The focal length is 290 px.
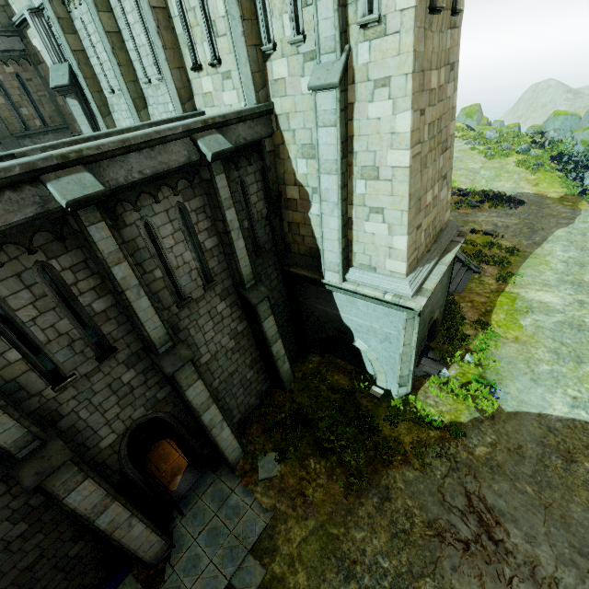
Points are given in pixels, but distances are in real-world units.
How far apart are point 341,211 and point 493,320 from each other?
33.8ft

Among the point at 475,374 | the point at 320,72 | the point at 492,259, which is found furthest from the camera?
the point at 492,259

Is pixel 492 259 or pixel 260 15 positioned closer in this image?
pixel 260 15

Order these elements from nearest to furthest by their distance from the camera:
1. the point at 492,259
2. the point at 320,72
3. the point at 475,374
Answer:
the point at 320,72
the point at 475,374
the point at 492,259

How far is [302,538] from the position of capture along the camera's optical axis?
8766mm

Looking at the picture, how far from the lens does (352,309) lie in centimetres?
1052

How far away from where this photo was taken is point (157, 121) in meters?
9.30

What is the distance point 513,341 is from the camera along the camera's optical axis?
12.7 m

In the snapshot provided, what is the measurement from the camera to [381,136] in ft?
23.7

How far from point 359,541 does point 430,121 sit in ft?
38.4

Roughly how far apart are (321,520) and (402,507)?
8.11 feet

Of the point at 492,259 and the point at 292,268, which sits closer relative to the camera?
the point at 292,268

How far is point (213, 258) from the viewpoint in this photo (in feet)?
28.9

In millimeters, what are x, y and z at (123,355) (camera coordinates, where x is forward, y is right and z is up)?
(7461, -4325, -1550)

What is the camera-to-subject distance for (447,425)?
406 inches

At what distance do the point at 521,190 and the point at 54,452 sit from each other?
34.3 metres

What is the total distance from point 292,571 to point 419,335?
8047 millimetres

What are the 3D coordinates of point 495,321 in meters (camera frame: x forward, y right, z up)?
(13.79, 9.42, -1.27)

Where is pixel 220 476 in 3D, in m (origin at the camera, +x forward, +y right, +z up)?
(10.42, -2.62, -6.43)

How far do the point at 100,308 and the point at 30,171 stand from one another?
9.77 feet

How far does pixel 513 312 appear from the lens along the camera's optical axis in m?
14.1

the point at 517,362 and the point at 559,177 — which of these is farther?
the point at 559,177

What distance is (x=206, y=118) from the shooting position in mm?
7113
